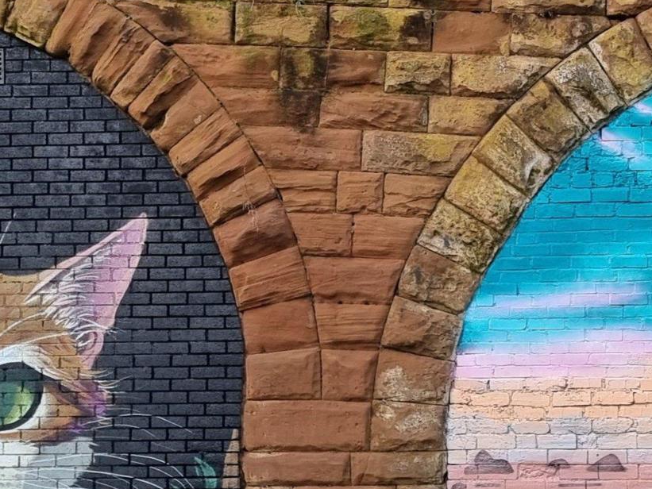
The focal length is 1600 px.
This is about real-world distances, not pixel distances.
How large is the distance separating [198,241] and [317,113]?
983 mm

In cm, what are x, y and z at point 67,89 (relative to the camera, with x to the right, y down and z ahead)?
(-144, -87, 906)

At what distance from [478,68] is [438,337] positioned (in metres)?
1.52

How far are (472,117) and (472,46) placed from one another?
0.40 metres

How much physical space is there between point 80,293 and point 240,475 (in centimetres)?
136

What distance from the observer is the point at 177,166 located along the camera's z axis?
29.5ft

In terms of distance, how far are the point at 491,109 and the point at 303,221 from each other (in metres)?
1.22

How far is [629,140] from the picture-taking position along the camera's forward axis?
8.97m

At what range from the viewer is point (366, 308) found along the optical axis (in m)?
8.91

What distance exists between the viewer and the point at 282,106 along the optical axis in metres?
8.97

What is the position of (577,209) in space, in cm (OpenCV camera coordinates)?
(141, -20, 896)

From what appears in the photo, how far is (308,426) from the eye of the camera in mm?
8861

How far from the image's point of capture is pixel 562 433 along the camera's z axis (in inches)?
349

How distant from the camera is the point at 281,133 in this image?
8.97 metres

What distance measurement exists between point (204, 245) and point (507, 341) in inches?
70.2

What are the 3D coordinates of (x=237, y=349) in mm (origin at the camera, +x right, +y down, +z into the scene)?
(-499, 593, 8974)

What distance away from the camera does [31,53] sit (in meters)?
9.07

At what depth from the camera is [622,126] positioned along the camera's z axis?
8.96 meters
